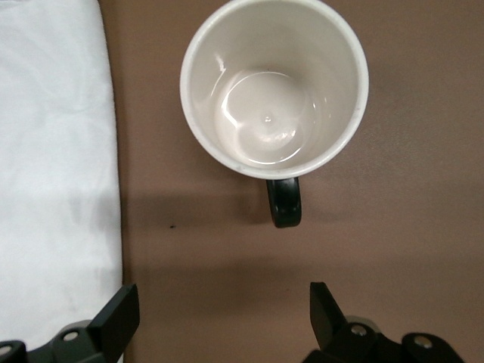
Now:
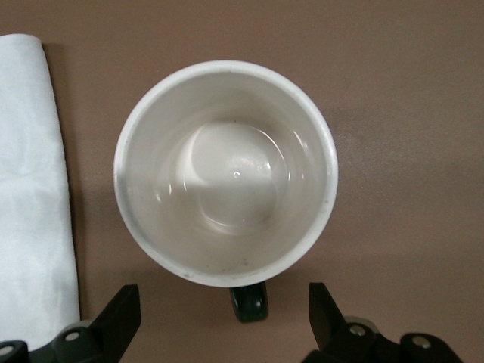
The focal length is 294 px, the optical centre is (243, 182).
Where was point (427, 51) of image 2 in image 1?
[444, 11]
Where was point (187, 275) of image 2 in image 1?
[239, 168]
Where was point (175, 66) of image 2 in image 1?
hidden
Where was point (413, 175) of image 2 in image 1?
[425, 123]
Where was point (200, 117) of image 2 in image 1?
[240, 59]
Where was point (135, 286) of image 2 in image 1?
on the gripper
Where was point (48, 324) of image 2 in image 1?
[95, 244]
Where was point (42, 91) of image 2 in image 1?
[98, 37]
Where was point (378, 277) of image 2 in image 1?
[390, 212]
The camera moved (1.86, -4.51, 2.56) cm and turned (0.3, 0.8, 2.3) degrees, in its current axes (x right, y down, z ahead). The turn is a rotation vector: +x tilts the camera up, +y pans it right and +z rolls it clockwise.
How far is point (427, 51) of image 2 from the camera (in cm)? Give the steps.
Same point in image 1: (444, 11)
Lens distortion: small
Corrected for the turn = (444, 11) rotated by (-0.3, -0.8, -2.3) degrees = (431, 7)
Shift in y = 7 - 51 = -44 px
Pixels from centre = 7 - 182 = -175 px
Depth = (focal length · move down - pixels from centre · move ahead) / shift = (294 · (-4.51) - (-175) · 2.56) / (-44) = (-1325.94 - (-448)) / (-44) = -877.94 / (-44) = 20.0 cm
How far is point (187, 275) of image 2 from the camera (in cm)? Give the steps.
Same point in image 1: (239, 168)
Lens distortion: small
Corrected for the turn = (239, 168) rotated by (-0.3, -0.8, -2.3) degrees = (234, 170)
Shift in y = 170 - 275 = -105 px
Pixels from centre = 170 - 182 = -12 px
Depth = (focal length · move down - pixels from centre · move ahead) / shift = (294 · (-4.51) - (-12) · 2.56) / (-105) = (-1325.94 - (-30.72)) / (-105) = -1295.22 / (-105) = 12.3 cm
